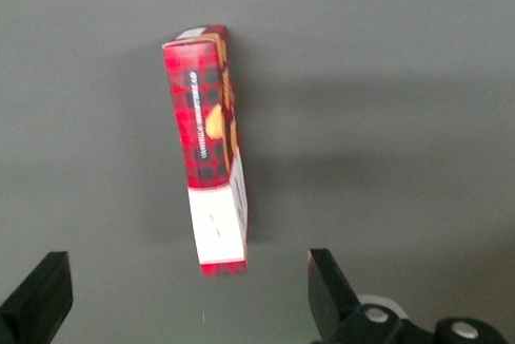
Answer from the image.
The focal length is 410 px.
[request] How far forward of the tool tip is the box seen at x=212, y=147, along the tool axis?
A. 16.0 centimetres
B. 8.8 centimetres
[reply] A. 16.0 centimetres
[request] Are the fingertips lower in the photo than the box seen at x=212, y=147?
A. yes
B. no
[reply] A. yes
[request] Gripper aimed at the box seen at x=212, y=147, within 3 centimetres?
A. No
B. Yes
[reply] B. Yes
